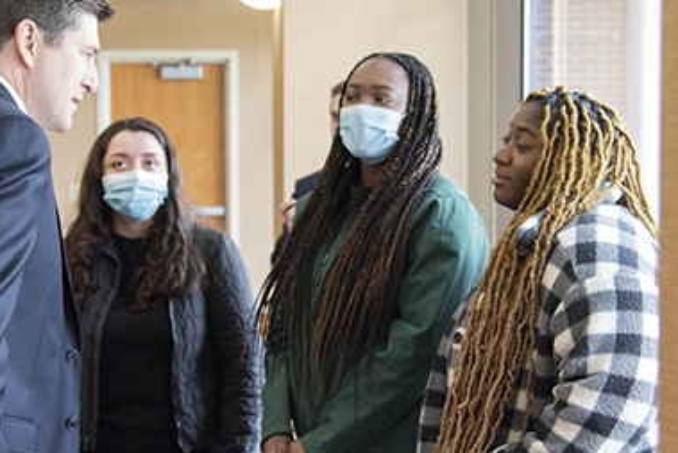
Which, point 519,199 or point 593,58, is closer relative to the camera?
point 519,199

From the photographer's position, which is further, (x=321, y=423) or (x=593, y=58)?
(x=593, y=58)

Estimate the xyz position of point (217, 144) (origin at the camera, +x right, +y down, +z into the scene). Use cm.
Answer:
(-103, -69, 699)

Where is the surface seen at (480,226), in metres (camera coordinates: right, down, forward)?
(0.28, 0.00, 1.68)

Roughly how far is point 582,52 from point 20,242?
5.79 feet

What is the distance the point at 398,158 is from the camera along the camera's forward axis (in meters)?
1.69

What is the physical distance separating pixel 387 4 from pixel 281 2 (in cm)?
43

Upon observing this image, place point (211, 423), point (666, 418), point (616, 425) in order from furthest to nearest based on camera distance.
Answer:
point (211, 423), point (616, 425), point (666, 418)

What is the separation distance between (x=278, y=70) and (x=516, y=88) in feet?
3.29

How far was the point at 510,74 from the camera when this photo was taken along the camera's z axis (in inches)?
115

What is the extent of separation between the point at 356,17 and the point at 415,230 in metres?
1.70

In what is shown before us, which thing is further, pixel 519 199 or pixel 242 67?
pixel 242 67

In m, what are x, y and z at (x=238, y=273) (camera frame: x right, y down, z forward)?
(-0.24, 0.11, 2.01)

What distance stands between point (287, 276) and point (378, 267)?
25 cm

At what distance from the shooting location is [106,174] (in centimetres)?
197

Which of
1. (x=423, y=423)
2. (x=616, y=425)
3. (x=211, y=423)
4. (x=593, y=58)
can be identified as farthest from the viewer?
(x=593, y=58)

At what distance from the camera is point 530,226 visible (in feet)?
4.10

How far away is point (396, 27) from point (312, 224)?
156 centimetres

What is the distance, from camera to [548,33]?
2.70 m

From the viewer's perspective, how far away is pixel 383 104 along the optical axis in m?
1.70

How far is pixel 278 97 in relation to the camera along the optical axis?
135 inches

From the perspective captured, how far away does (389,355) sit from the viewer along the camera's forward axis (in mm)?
1557

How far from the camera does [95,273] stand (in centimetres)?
189
